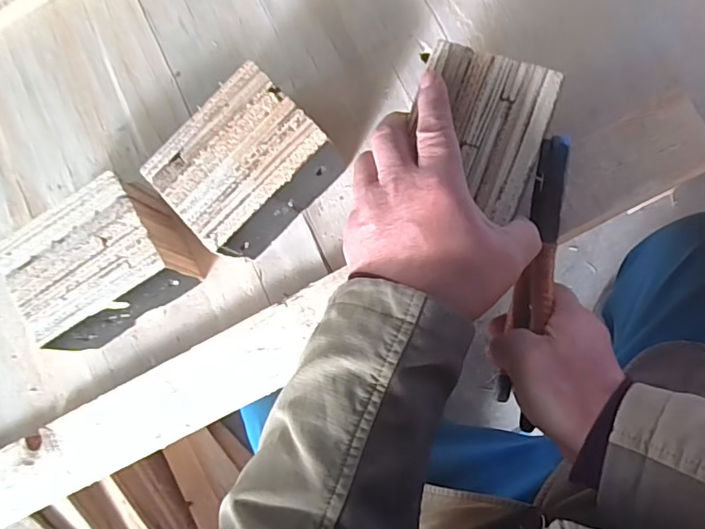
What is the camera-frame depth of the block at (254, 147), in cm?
42.0
